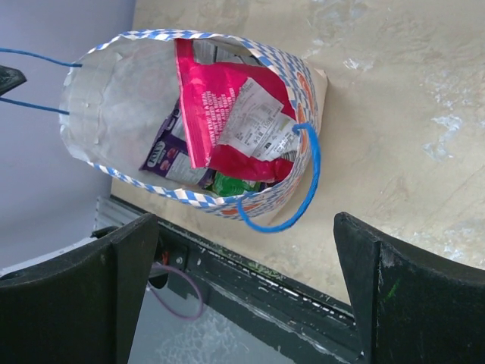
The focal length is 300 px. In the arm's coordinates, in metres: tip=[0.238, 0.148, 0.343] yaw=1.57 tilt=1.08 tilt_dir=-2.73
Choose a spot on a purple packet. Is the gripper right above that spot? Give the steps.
Purple packet: pixel (164, 158)
Spot straight below the gripper: (390, 205)
Gap right in the image ≈ -0.284 m
Gap up in the image ≈ 0.072 m
Image right, in the arm's axes = (cos(yaw), sin(yaw)) = (cos(1.57), sin(1.57)) = (0.001, 1.000)
Image up, in the arm's axes = (-sin(yaw), cos(yaw)) = (-1.000, 0.001)
Move = gap right × image right + gap up × image up = -0.284 × (0.001, 1.000) + 0.072 × (-1.000, 0.001) = (-0.072, -0.284) m
New position = tip + move = (0.238, 0.148) + (-0.072, -0.284) = (0.166, -0.136) m
Length of the move = √((-0.072)² + (-0.284)²) = 0.293 m
Lined up (within 0.02 m)? 0.293 ≥ 0.02, so no
